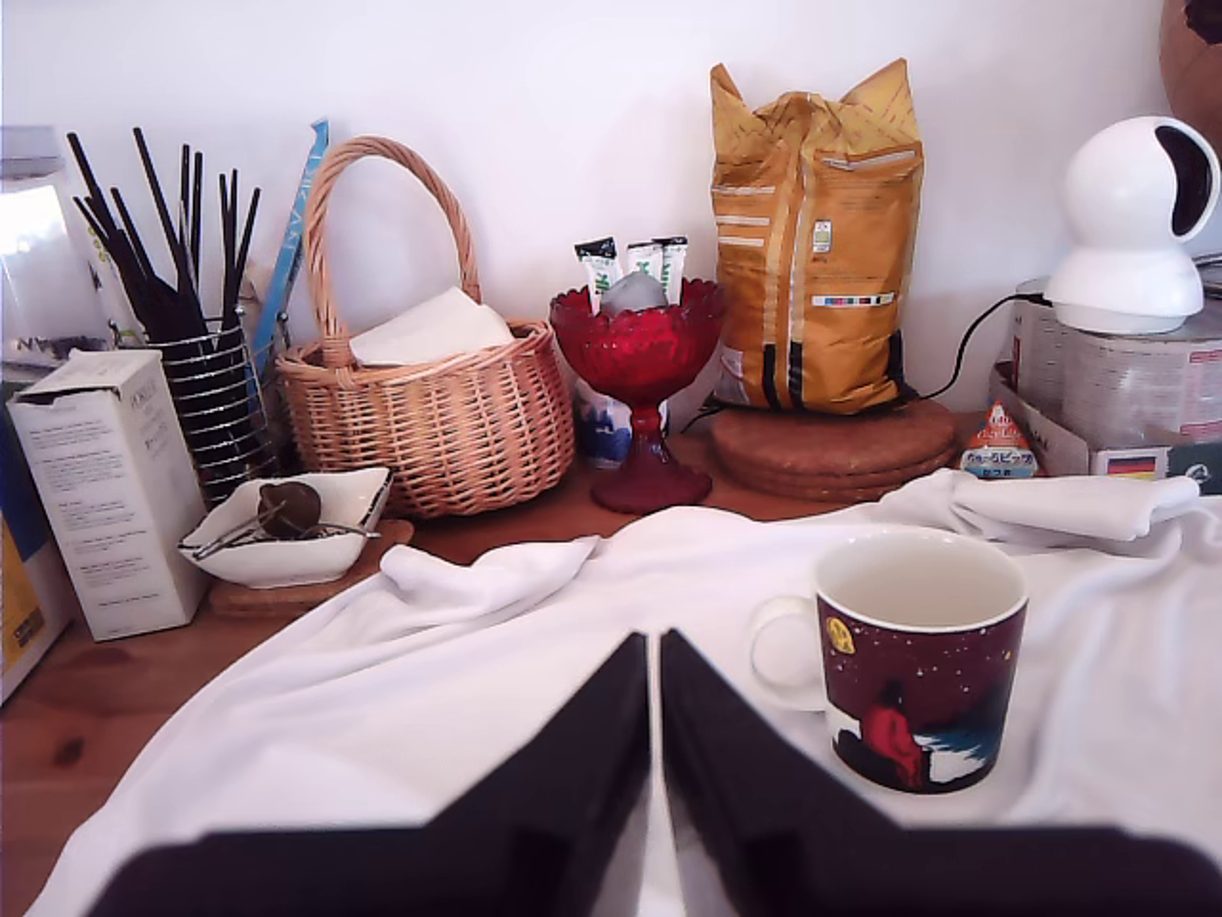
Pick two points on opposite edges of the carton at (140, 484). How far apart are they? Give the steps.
True span ≈ 9.2 cm
Edge pixels: (47, 513), (193, 469)
Apparent span = √((193 - 47)² + (513 - 469)²) = 152 px
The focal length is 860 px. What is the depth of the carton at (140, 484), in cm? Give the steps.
Depth = focal length · true span / apparent span = 860 · 9.2 / 152 = 52.1 cm
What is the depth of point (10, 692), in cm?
46.4
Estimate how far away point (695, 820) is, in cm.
9.4
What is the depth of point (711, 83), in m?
0.64
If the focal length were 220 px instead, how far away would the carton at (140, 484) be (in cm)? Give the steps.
Depth = focal length · true span / apparent span = 220 · 9.2 / 152 = 13.3 cm
